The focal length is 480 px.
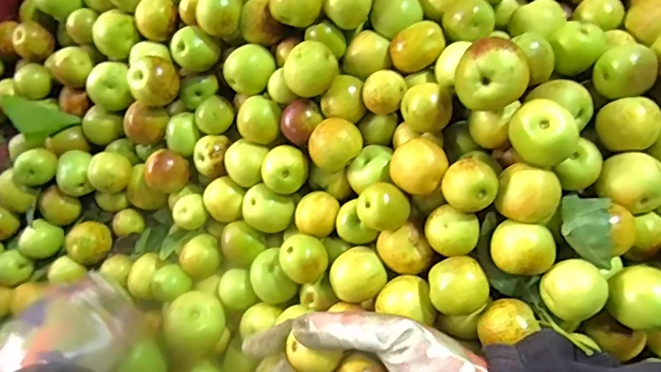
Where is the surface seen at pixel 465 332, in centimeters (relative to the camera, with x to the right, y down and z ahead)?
(9.2, 10.0, 33.9)

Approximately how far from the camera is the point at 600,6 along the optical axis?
363 millimetres

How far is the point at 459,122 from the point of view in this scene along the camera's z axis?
37.2 cm

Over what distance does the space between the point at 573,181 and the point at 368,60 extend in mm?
165

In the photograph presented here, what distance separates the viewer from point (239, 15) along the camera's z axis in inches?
14.91

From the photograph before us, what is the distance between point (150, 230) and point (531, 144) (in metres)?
0.342

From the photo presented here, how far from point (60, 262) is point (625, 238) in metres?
0.454

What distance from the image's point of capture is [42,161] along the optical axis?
433 mm

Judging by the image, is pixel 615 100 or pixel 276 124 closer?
pixel 615 100

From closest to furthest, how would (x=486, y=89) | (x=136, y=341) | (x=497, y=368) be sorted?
1. (x=497, y=368)
2. (x=486, y=89)
3. (x=136, y=341)

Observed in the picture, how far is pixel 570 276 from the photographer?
0.306 meters

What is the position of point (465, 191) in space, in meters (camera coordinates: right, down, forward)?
(0.084, 0.003, 0.310)

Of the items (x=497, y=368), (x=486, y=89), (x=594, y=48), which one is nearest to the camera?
(x=497, y=368)

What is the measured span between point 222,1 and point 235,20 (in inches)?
0.70

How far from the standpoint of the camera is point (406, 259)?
342mm

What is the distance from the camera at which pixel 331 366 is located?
0.281 metres

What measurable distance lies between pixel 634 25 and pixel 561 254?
17.4 centimetres

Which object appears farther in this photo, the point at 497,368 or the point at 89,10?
the point at 89,10

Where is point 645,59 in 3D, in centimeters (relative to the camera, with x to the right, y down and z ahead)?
(19.8, -8.0, 31.6)

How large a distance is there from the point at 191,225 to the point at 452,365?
24.0cm

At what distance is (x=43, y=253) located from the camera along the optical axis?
445 mm

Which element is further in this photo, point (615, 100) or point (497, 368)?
point (615, 100)

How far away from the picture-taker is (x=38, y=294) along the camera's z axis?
0.434 m
